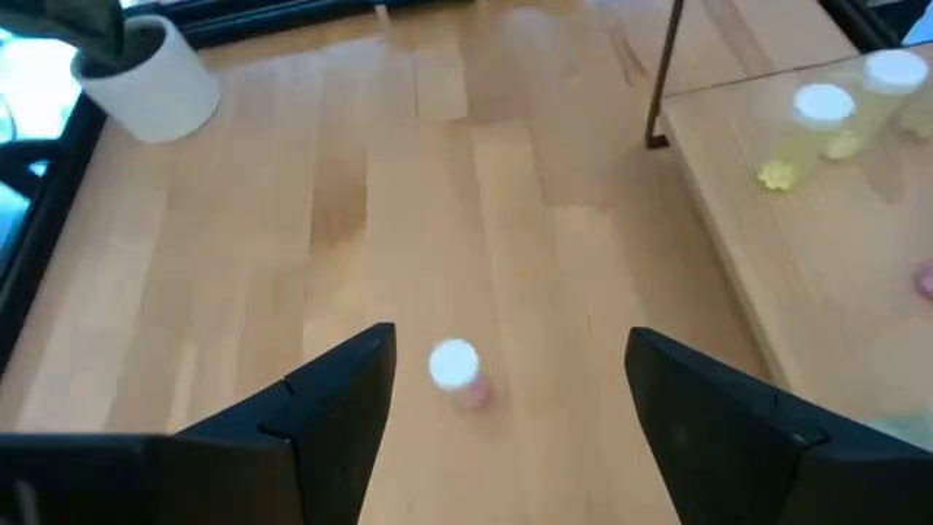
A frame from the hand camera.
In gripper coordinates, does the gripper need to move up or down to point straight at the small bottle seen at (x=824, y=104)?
up
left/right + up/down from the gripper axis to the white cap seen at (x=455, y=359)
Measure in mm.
18 millimeters to the left; 75 millimeters down
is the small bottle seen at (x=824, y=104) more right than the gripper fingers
yes
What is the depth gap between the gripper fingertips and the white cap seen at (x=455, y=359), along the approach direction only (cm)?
12.1 centimeters
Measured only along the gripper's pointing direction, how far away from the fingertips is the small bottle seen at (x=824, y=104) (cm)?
15.4 centimeters
